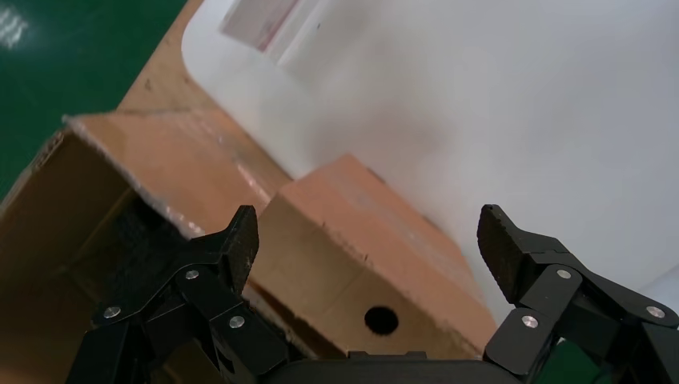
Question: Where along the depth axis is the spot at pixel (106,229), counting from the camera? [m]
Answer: About 0.414 m from the camera.

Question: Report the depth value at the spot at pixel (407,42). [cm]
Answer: Somewhere near 36.8 cm.

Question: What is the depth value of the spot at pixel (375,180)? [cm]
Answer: Estimated at 39.6 cm.

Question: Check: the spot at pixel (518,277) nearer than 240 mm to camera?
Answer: yes

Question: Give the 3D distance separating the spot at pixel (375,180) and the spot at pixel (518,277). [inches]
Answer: Around 10.9 in.

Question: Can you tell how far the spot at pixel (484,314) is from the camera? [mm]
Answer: 257 mm.

